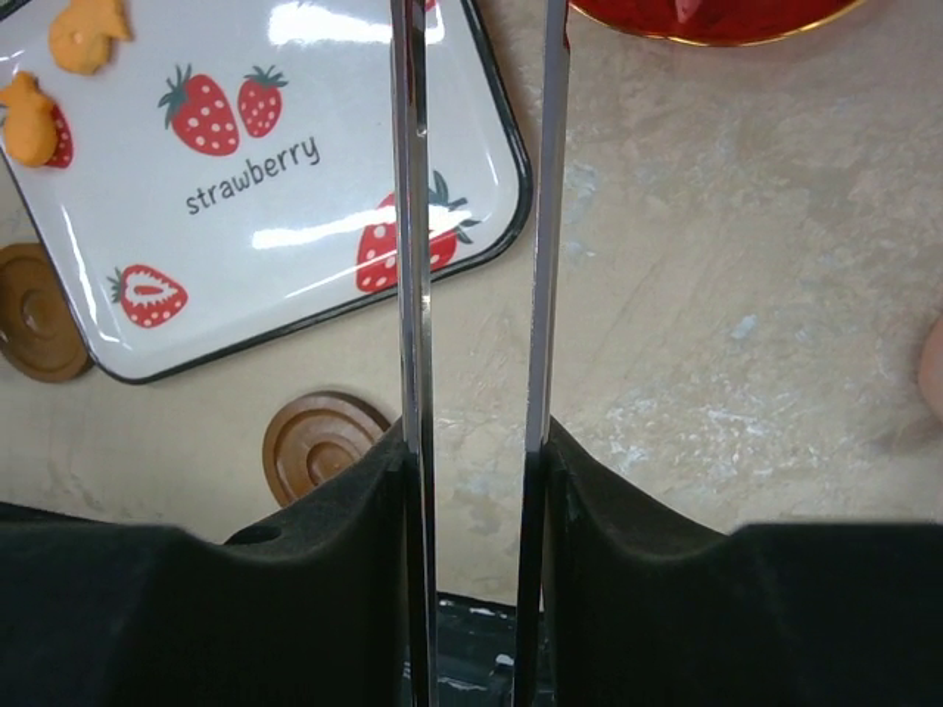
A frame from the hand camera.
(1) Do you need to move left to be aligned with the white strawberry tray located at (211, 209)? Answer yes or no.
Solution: Yes
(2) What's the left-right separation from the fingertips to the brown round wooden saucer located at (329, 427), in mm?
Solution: 103 millimetres to the left
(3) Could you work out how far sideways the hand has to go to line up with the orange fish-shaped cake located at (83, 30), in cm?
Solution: 25.4 centimetres to the left
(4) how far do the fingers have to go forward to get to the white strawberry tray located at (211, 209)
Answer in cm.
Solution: Around 24.3 centimetres
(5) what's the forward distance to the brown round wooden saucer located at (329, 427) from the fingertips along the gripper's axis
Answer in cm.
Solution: Around 13.1 centimetres
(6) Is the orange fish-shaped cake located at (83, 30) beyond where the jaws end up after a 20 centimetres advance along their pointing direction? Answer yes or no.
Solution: Yes
